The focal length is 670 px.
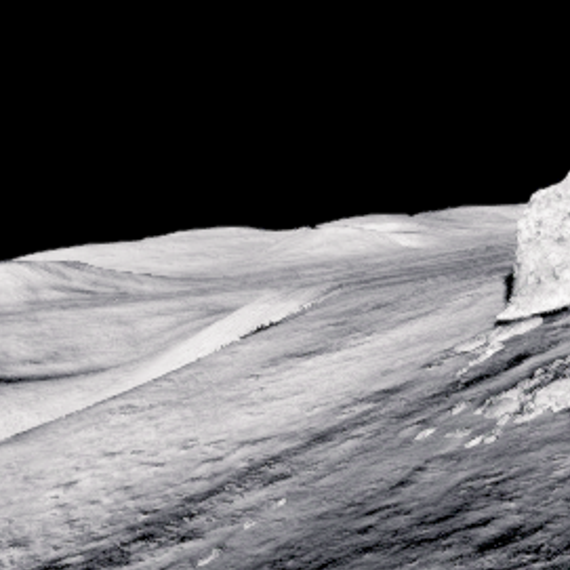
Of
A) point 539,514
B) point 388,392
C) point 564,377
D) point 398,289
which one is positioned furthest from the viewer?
point 398,289

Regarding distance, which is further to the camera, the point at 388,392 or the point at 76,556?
the point at 388,392

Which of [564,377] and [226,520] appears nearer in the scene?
[564,377]

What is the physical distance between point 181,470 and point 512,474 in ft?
68.8

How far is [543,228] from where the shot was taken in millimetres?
28304

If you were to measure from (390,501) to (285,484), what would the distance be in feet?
24.4

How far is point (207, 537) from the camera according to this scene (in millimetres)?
20566

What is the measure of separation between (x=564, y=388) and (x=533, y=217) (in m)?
14.4

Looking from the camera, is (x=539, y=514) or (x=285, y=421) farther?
(x=285, y=421)

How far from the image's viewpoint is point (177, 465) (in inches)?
1282

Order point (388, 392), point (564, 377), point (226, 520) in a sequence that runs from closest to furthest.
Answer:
point (564, 377), point (226, 520), point (388, 392)

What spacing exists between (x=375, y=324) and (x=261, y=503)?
985 inches

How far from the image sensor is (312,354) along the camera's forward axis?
4358 cm

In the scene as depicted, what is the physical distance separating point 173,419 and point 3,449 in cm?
1245

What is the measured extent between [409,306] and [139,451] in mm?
20688

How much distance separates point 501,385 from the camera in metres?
21.3

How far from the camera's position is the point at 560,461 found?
12.8 metres

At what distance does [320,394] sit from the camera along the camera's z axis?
34.0 meters

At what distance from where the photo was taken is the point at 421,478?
16.2m

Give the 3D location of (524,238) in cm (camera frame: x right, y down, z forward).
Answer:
(1048, -201, 2870)

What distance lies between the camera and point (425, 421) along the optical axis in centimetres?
2158

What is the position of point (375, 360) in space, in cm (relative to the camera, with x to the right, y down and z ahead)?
(491, 414, 3581)

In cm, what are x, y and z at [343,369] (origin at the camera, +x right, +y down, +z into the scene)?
(332, 474, 3702)
